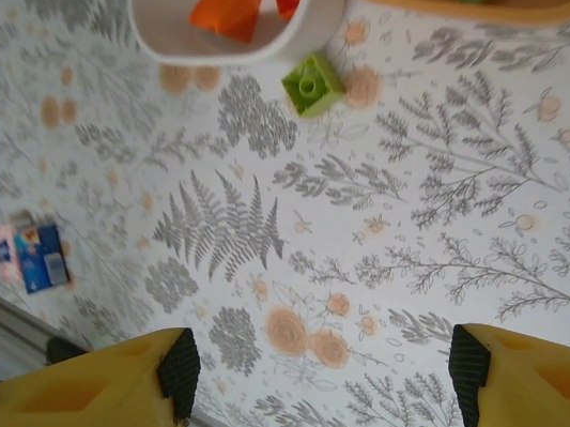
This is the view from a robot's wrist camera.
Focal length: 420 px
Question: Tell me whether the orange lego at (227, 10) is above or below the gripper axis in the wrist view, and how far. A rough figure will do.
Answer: Up: 6 cm.

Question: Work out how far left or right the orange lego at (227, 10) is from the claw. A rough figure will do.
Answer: Left: 7 cm.

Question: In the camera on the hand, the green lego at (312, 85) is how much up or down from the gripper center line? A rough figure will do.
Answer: Up: 1 cm.

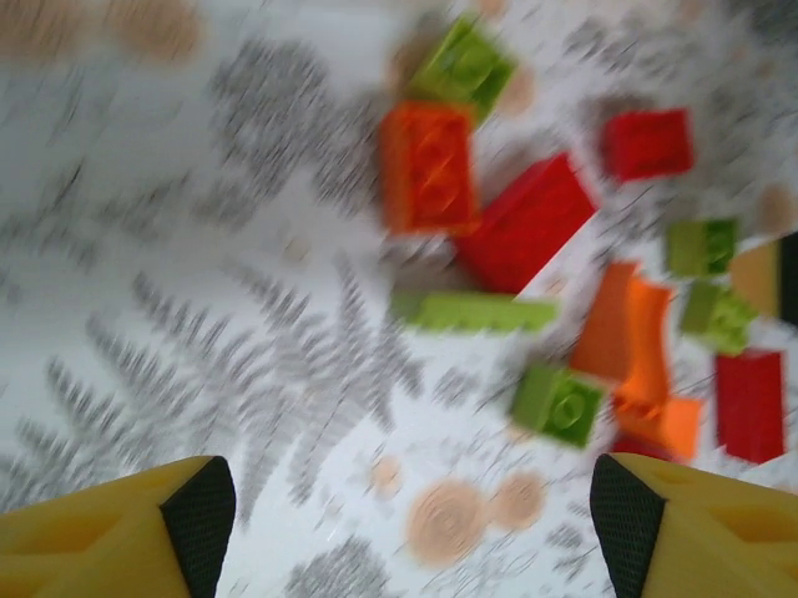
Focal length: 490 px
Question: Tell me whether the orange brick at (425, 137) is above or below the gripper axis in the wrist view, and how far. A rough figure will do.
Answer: Up: 5 cm.

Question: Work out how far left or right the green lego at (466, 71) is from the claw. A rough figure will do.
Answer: Right: 2 cm.

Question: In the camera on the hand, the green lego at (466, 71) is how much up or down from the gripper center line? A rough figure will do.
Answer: Up: 7 cm.

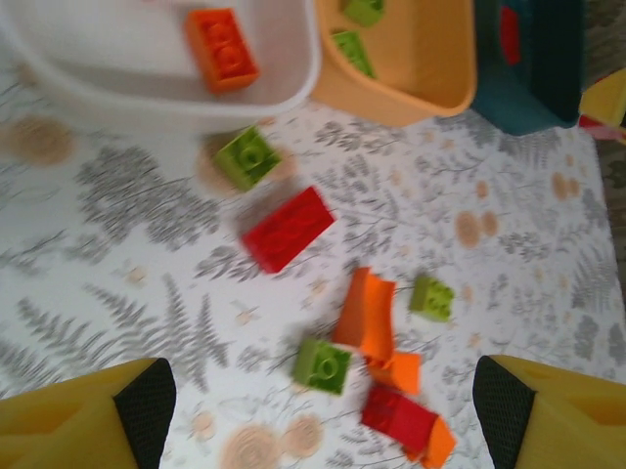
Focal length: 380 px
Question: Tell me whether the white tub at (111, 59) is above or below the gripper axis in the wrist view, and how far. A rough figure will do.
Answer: Up: 7 cm.

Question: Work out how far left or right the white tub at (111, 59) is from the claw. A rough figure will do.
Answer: Left: 13 cm.

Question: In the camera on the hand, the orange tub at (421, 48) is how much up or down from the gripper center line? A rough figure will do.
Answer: Up: 7 cm.

